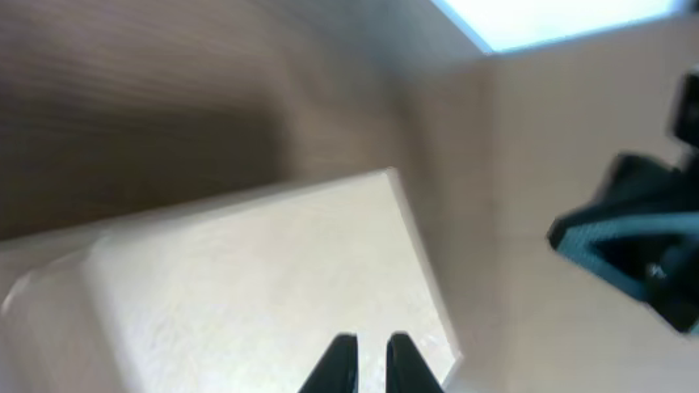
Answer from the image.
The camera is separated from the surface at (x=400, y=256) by 27.6 cm.
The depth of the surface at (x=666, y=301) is 22.0 cm.
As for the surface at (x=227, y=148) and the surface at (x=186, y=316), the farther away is the surface at (x=227, y=148).
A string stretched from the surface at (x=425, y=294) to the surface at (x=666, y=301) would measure 14.4 cm.
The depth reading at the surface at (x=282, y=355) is 17.8 cm.
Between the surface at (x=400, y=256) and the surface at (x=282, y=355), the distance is 11.9 cm.
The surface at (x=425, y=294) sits 30.1 cm from the camera.
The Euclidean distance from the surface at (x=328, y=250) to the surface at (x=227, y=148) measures 12.5 cm.
